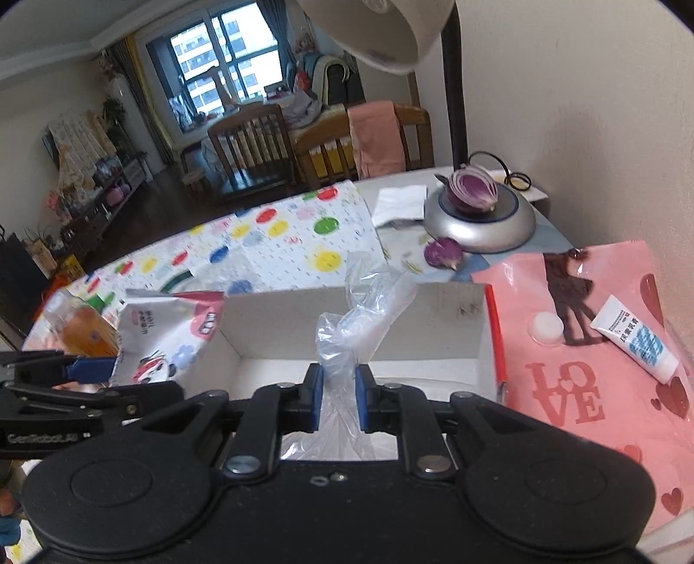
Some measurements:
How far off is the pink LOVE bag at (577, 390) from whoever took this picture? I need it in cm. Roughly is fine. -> approx. 23 cm
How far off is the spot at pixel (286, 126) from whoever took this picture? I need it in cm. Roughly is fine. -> approx. 159 cm
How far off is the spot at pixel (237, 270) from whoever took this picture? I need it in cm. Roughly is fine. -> approx. 50 cm
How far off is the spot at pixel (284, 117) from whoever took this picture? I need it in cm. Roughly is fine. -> approx. 154 cm
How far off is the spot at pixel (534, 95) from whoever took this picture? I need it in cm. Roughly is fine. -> approx. 38 cm
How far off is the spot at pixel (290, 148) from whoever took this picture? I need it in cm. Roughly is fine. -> approx. 166 cm
